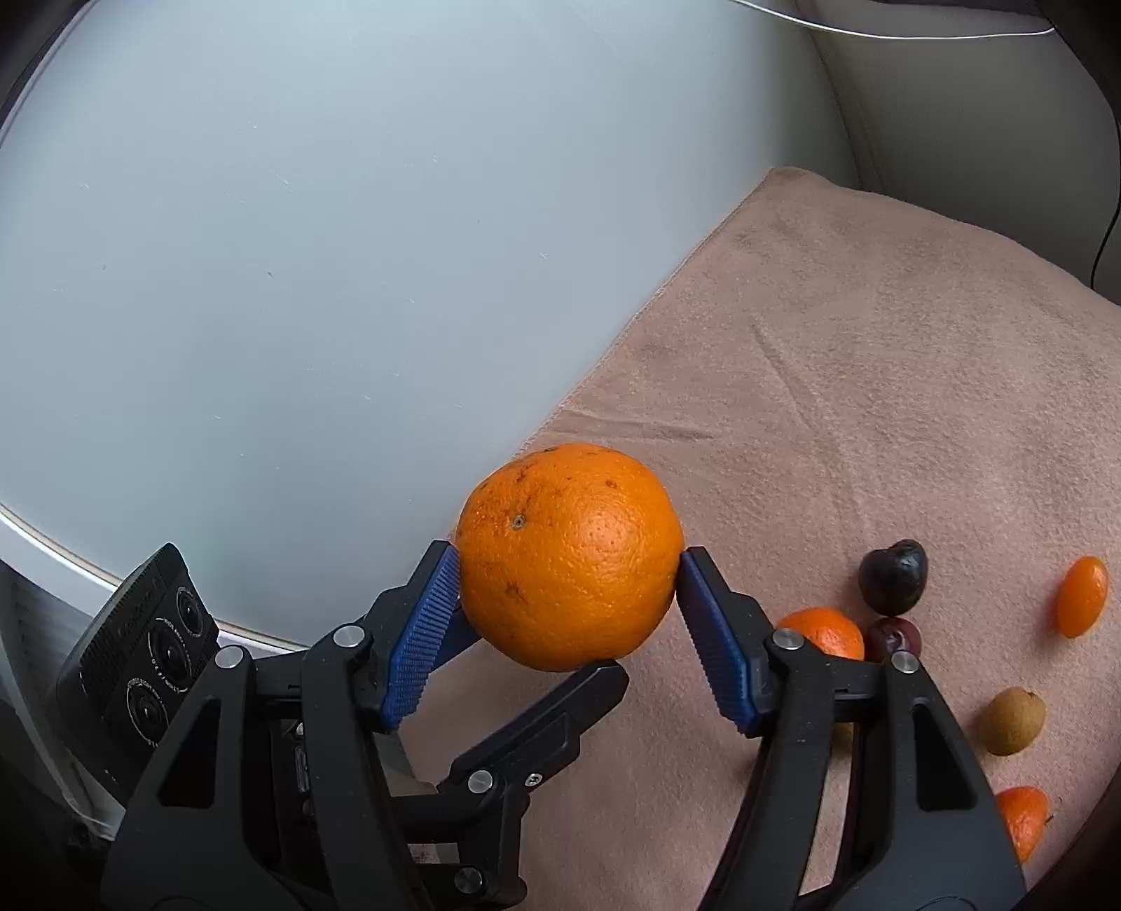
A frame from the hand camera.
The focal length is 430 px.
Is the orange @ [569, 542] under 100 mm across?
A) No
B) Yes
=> B
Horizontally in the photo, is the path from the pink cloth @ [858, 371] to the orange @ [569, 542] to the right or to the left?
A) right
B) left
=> B
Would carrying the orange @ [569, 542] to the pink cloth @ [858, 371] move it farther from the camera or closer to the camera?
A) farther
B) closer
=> A
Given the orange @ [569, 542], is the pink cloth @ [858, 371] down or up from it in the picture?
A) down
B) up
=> B
